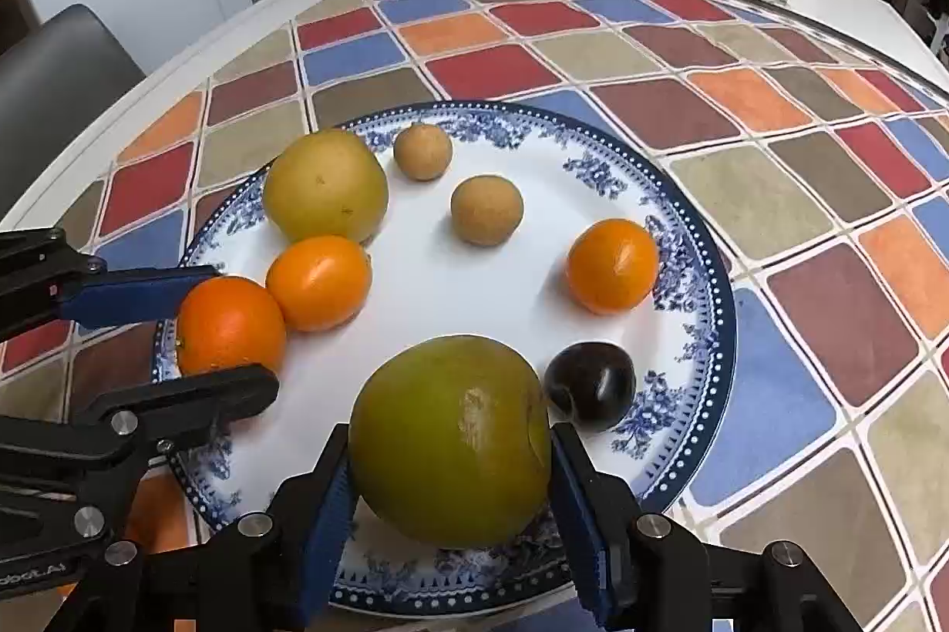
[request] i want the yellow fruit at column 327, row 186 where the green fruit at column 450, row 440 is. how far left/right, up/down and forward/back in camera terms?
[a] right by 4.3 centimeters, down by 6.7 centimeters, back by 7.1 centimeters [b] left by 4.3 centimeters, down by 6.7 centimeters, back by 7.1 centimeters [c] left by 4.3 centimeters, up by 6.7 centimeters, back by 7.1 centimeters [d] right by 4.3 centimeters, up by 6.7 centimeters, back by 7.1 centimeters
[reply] [a] right by 4.3 centimeters, down by 6.7 centimeters, back by 7.1 centimeters
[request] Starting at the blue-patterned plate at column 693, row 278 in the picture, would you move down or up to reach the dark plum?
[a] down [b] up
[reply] [a] down
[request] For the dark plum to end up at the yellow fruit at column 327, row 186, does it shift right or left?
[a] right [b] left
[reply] [b] left
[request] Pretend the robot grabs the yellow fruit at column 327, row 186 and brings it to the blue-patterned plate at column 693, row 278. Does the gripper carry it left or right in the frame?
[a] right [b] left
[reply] [a] right
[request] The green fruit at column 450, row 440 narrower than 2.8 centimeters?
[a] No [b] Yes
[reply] [a] No
